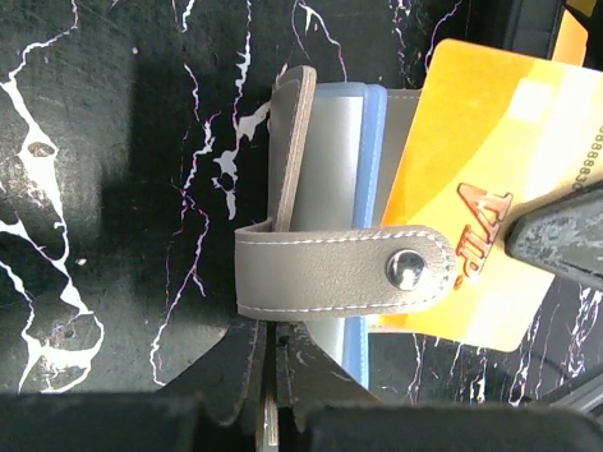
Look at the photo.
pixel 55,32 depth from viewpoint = 144 mm.
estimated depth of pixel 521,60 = 128 mm.
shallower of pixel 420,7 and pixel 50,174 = Pixel 50,174.
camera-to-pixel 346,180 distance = 139 mm.
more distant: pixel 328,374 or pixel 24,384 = Pixel 24,384.
